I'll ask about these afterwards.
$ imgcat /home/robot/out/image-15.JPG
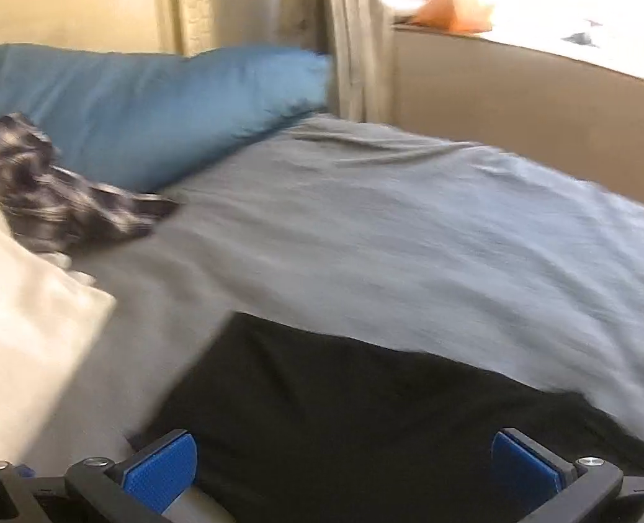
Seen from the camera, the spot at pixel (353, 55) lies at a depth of one hundred thirty-one centimetres.
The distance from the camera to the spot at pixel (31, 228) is forty-two centimetres.
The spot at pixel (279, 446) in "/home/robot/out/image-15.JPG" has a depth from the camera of twenty-nine centimetres.
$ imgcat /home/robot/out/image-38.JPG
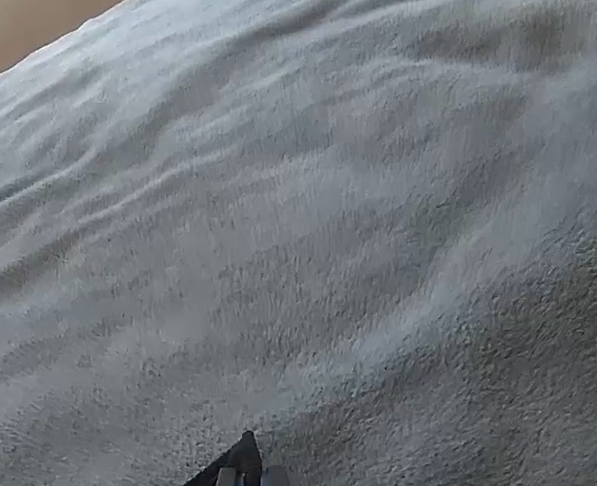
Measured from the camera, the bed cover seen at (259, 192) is thirty centimetres away.
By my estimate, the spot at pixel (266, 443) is nineteen centimetres from the camera.
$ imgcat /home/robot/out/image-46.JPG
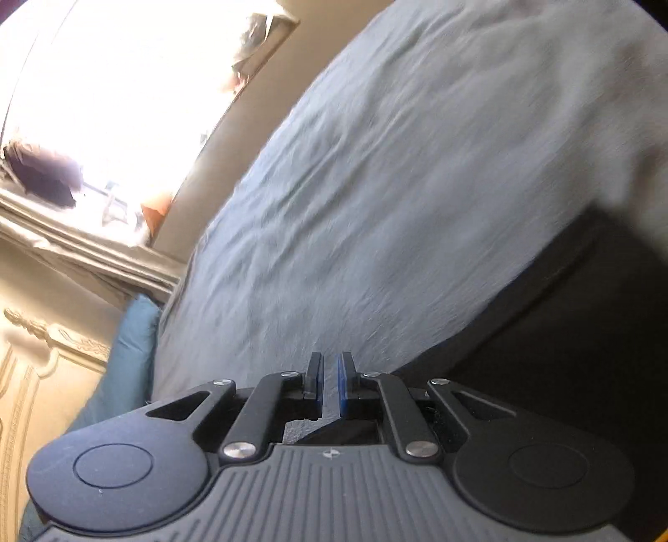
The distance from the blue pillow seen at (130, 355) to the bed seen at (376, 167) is ninety-two centimetres.
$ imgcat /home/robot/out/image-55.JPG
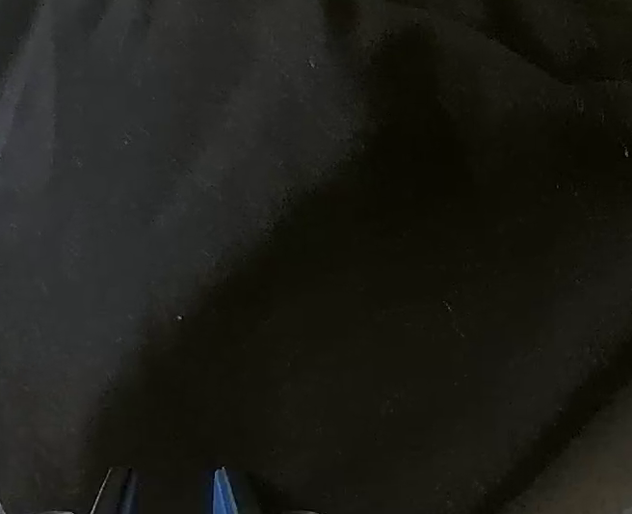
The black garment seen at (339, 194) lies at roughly fourteen centimetres from the camera.
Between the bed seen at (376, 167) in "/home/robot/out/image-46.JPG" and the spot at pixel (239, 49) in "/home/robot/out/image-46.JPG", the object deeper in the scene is the spot at pixel (239, 49) in "/home/robot/out/image-46.JPG".
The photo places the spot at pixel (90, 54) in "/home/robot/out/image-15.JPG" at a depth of seventy-six centimetres.
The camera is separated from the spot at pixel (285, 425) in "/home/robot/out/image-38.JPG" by nineteen centimetres.
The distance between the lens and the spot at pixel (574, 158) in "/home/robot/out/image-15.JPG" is one hundred nineteen centimetres.
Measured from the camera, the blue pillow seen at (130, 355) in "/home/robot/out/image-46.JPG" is eighty-two centimetres away.
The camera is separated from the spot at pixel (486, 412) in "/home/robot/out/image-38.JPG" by seventeen centimetres.
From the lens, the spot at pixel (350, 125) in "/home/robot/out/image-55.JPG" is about thirteen centimetres away.
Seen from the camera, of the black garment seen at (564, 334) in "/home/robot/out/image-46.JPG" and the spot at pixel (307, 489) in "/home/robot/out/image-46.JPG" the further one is the black garment seen at (564, 334) in "/home/robot/out/image-46.JPG".
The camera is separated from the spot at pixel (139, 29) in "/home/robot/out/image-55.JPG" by nineteen centimetres.
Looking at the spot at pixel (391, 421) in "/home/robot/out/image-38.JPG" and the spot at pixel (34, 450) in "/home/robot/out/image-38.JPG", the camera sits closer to the spot at pixel (391, 421) in "/home/robot/out/image-38.JPG".
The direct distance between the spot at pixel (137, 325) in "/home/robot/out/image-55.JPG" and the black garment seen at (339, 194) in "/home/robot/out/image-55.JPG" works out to six centimetres.
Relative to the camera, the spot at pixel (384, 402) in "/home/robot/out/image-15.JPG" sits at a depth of thirty-two centimetres.
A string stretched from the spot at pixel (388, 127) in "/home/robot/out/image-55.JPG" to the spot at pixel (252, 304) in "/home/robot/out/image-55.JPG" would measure five centimetres.
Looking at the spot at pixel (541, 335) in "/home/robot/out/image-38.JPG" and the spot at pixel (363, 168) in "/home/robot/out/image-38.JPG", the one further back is the spot at pixel (363, 168) in "/home/robot/out/image-38.JPG".
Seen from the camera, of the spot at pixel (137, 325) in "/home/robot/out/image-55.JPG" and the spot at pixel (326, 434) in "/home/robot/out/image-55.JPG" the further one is the spot at pixel (137, 325) in "/home/robot/out/image-55.JPG".
